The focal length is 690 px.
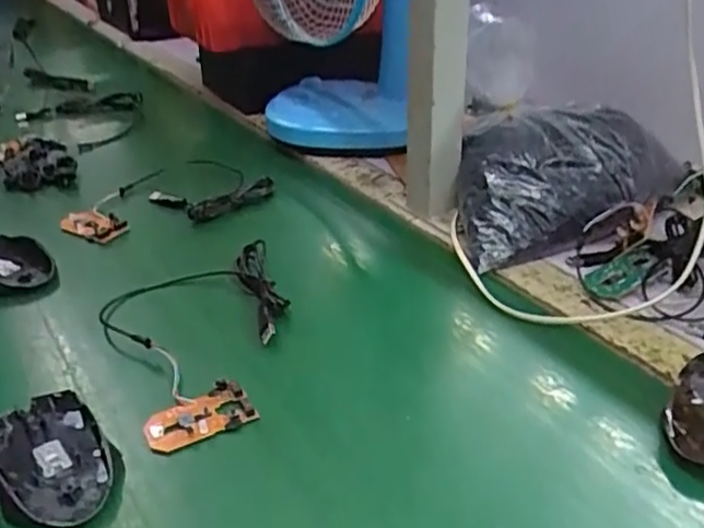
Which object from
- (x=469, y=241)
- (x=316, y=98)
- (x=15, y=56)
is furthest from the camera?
(x=15, y=56)

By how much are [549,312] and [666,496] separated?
183 mm

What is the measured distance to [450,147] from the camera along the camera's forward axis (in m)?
0.65

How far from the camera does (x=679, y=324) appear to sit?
51.9 centimetres

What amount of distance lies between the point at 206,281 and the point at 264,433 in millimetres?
197

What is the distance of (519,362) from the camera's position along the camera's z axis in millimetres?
476

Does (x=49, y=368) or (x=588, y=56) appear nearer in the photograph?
(x=49, y=368)

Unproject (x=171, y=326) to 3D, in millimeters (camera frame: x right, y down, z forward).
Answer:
(-138, 48, 530)

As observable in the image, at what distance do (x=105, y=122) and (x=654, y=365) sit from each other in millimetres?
836

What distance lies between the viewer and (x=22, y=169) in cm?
80.0

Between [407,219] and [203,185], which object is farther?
[203,185]

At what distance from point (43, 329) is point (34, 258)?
3.66 inches

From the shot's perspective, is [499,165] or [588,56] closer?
[499,165]

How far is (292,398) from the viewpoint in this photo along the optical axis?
47.6 cm

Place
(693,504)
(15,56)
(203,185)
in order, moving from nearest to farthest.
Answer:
(693,504) → (203,185) → (15,56)

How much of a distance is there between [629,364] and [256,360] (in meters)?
0.27

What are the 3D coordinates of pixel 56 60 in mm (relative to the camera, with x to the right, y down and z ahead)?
(-650, -447, 1534)

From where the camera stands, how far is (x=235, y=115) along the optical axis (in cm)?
94.6

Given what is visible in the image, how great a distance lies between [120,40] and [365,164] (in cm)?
75.0

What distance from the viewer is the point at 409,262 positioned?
0.64 metres

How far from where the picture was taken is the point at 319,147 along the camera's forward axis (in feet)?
2.77

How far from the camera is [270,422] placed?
1.496 ft

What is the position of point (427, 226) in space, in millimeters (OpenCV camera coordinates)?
(74, -36, 673)
